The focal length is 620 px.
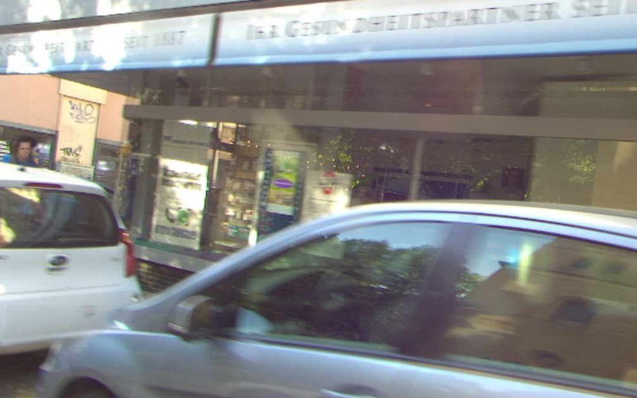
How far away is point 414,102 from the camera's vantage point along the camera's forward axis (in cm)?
852

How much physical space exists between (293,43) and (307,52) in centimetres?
19

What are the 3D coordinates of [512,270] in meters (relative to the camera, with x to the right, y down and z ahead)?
(0.66, 0.23, 2.03)

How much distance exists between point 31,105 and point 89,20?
54.5 feet

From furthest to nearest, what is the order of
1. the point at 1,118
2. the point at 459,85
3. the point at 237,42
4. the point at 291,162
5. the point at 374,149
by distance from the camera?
the point at 1,118 → the point at 374,149 → the point at 291,162 → the point at 459,85 → the point at 237,42

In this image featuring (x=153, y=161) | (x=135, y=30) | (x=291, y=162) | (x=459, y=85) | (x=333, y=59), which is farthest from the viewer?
(x=153, y=161)

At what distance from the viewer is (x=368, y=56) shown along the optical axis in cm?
456

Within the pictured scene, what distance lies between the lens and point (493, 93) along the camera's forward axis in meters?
7.15

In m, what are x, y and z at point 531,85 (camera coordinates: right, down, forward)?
(2.30, -1.18, 6.45)

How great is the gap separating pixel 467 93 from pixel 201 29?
3188mm

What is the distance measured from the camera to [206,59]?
5786 mm

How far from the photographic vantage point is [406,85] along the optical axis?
7.56 meters

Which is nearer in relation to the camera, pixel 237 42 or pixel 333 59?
pixel 333 59

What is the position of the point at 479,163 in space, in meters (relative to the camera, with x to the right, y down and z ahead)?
(2.95, -0.63, 11.09)

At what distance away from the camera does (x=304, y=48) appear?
4.99 metres

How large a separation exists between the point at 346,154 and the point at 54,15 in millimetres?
3463

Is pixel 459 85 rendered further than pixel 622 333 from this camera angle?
Yes

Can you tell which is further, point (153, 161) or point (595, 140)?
point (153, 161)

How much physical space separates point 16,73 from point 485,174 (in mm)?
7179

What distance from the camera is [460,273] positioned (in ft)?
6.35

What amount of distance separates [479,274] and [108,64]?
5.62m

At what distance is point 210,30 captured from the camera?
19.1 feet

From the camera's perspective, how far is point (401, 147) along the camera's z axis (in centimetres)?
1288
